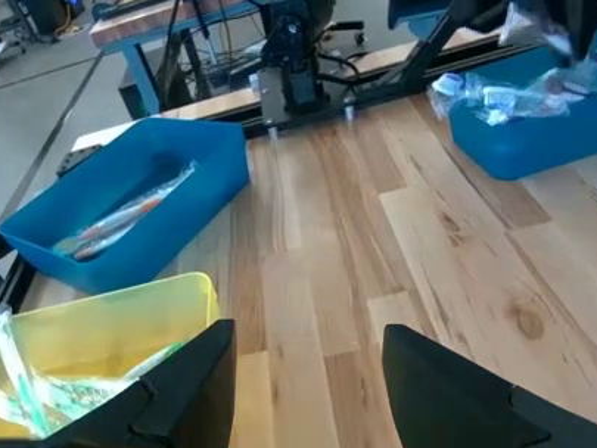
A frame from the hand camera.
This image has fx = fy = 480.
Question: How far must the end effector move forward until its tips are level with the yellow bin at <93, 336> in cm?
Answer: Something like 28 centimeters.

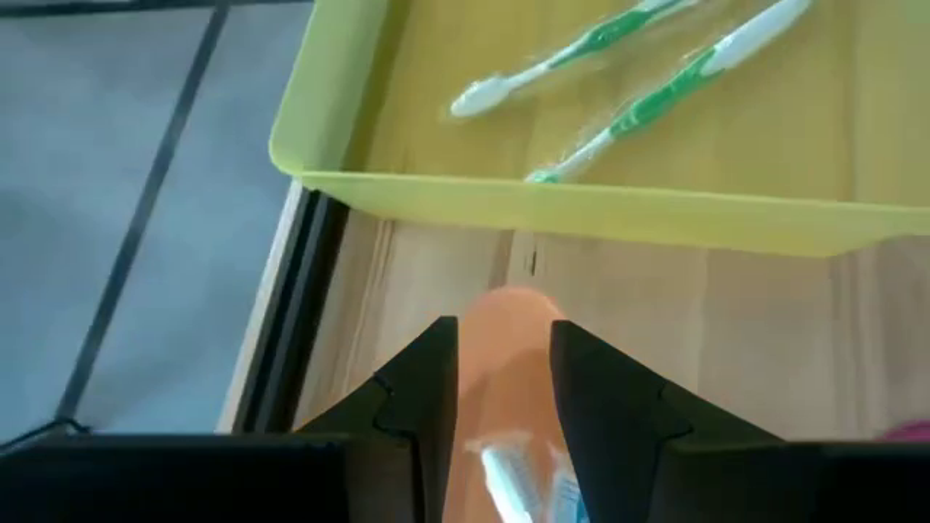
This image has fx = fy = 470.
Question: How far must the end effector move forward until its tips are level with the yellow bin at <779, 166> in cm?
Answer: Something like 11 centimeters.

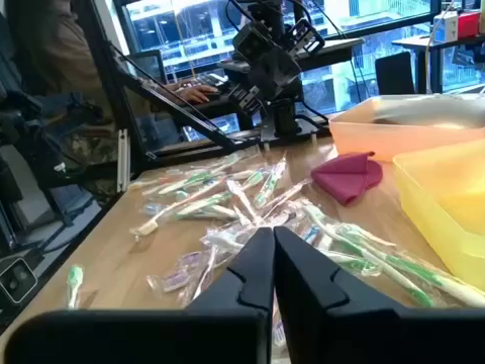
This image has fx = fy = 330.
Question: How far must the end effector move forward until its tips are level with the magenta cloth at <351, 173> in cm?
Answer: Something like 39 centimeters.

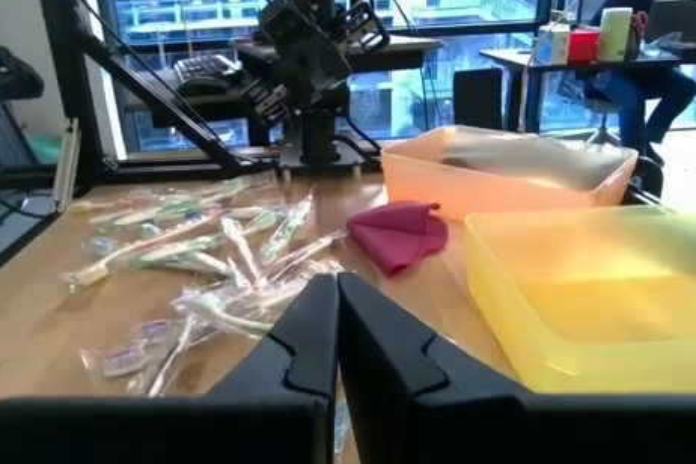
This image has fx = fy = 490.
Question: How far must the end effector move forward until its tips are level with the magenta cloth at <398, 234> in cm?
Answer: Something like 38 centimeters.

